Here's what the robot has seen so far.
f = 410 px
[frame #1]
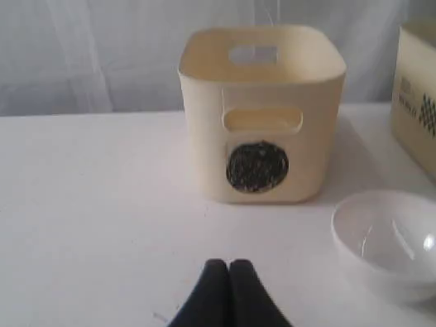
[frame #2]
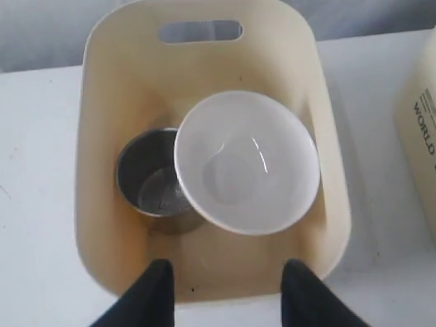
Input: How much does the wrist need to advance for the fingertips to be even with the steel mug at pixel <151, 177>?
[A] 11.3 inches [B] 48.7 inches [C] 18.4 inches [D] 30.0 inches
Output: A
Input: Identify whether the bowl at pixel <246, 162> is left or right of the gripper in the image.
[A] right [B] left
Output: A
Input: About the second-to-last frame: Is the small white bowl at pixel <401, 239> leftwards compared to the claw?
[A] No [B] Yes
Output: A
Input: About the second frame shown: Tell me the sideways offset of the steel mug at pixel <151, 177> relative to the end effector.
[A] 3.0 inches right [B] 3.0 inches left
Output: B
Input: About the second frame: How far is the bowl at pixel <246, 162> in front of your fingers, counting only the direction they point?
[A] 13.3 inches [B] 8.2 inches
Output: B
